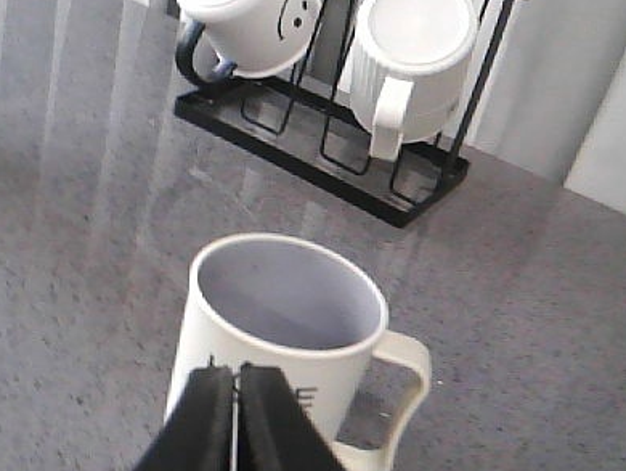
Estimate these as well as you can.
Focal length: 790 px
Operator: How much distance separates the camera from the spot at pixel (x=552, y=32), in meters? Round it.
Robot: 0.71 m
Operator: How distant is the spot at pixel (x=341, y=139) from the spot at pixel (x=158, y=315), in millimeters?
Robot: 289 mm
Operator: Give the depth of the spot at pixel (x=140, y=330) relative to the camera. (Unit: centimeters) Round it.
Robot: 42 cm
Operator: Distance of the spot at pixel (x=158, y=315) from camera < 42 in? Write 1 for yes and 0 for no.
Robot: 1
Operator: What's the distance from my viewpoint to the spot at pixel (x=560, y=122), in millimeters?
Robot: 731 mm
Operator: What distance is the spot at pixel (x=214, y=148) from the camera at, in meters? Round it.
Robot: 0.61 m
